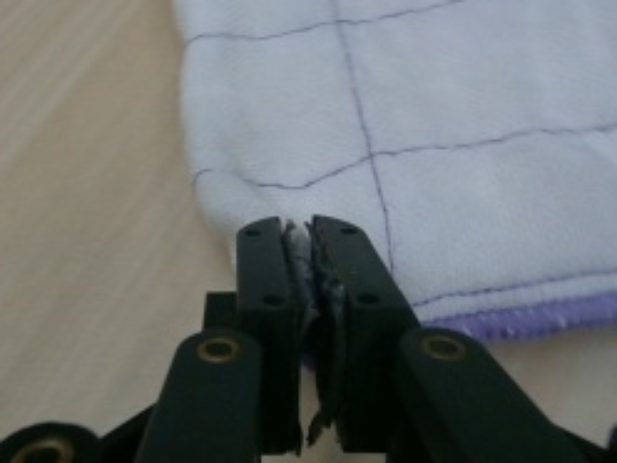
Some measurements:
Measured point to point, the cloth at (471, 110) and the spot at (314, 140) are 4.5 cm apart.
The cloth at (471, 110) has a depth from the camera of 14.8 cm.
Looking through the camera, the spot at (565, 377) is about 11.9 cm away.
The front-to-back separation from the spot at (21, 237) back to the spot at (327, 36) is 2.6 cm.
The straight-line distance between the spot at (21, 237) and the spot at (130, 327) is 4.0 cm.
